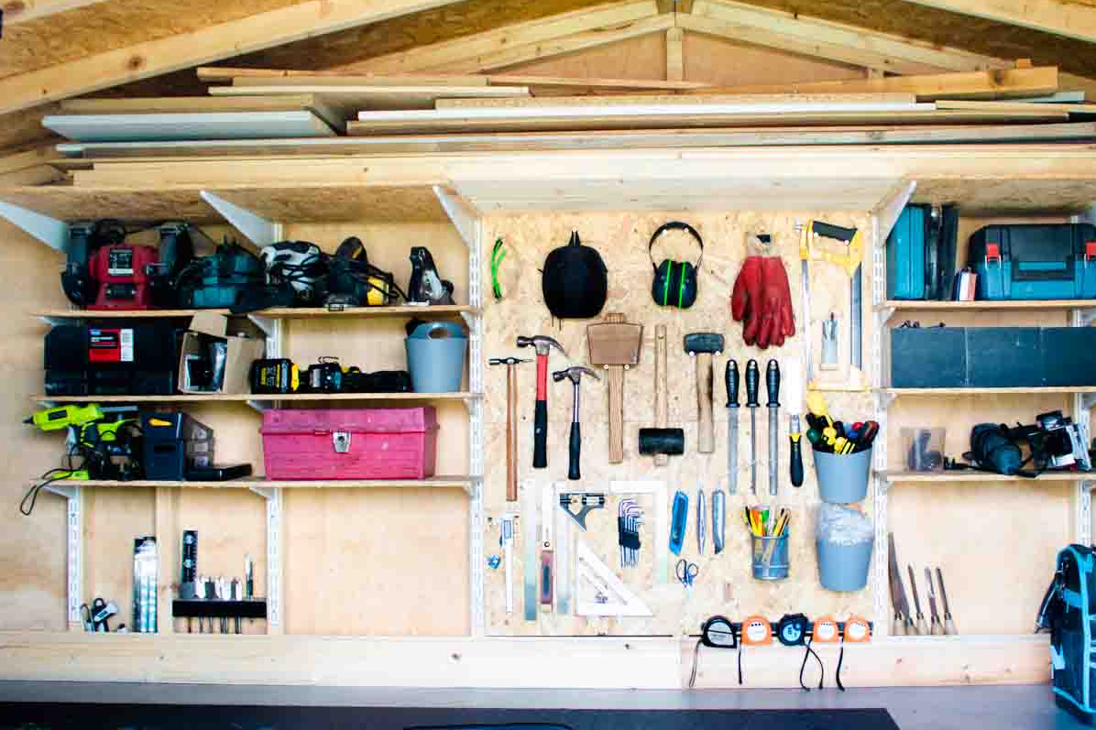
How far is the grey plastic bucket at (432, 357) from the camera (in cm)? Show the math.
Endpoints: (436, 321), (436, 394)
Real span ~ 22.6 cm
Apparent span = 394 - 321 = 73 px
Focal length ~ 940 px
Distance from the camera = focal length * real span / apparent span = 940 * 22.6 / 73 = 291.0 cm
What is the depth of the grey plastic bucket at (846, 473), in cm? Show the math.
Endpoints: (812, 465), (871, 465)
Real span ~ 18.2 cm
Apparent span = 871 - 812 = 59 px
Distance from the camera = focal length * real span / apparent span = 940 * 18.2 / 59 = 290.0 cm
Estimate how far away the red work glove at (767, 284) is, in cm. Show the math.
Endpoints: (757, 233), (776, 348)
Real span ~ 37.0 cm
Apparent span = sqrt((776 - 757)**2 + (348 - 233)**2) = 117 px
Distance from the camera = focal length * real span / apparent span = 940 * 37.0 / 117 = 297.3 cm
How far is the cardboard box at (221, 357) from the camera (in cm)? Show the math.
Endpoints: (177, 352), (266, 352)
Real span ~ 27.7 cm
Apparent span = 266 - 177 = 89 px
Distance from the camera = focal length * real span / apparent span = 940 * 27.7 / 89 = 292.6 cm
